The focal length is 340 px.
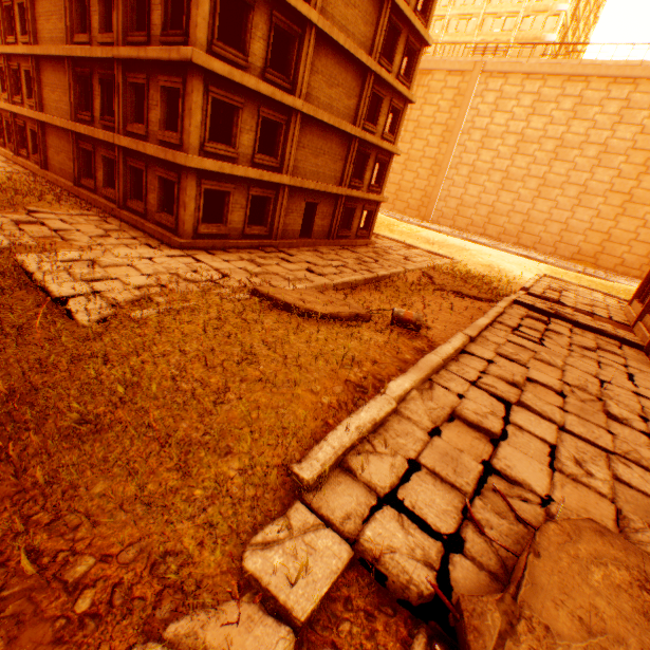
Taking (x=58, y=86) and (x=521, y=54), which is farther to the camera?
(x=521, y=54)

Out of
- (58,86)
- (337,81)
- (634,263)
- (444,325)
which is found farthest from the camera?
(634,263)

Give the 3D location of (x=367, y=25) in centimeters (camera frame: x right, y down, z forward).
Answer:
(205, -1459, 1628)

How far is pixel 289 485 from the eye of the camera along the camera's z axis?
13.3 feet

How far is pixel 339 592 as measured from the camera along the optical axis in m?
3.26

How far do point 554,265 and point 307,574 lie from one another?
35.4 meters

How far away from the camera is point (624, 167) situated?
111 ft

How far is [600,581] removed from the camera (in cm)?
328

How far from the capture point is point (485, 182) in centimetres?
4138

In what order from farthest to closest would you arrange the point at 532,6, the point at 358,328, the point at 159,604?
1. the point at 532,6
2. the point at 358,328
3. the point at 159,604

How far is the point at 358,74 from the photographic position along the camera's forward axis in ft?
56.5

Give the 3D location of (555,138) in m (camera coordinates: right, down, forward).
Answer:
(25.04, -20.26, 36.62)

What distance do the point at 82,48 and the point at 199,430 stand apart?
1902 cm

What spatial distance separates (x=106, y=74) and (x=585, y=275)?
36.0 metres

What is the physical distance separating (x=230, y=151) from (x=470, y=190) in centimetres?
3799

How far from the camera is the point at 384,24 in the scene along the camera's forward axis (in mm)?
16731

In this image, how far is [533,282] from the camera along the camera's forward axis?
22017mm

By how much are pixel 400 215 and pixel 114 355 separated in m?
44.8

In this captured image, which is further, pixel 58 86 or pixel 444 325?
pixel 58 86

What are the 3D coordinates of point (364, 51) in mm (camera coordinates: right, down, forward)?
(1958, -13784, 16823)

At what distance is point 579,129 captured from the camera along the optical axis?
1390 inches

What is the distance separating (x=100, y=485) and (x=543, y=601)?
4.63m
